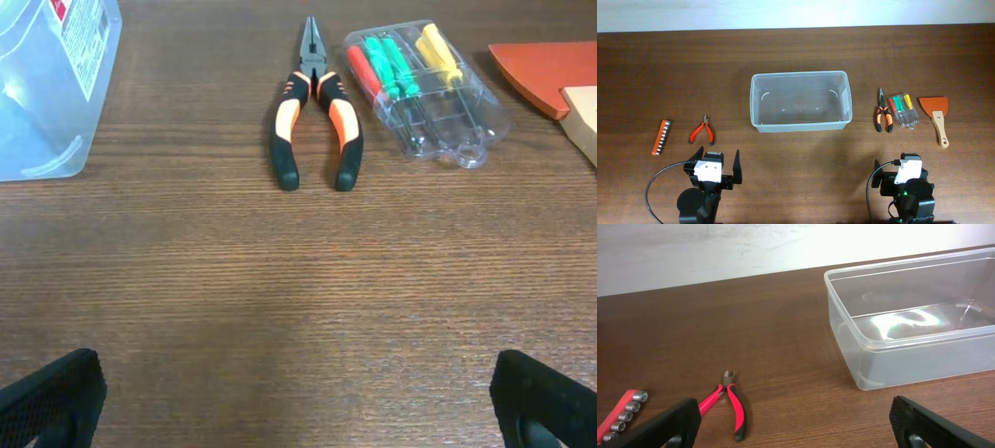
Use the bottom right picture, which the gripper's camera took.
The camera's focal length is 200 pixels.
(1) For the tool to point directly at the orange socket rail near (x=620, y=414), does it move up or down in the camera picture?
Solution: down
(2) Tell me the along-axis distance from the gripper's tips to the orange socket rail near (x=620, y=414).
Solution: 11.3 cm
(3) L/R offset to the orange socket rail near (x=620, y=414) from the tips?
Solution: 22.3 cm left
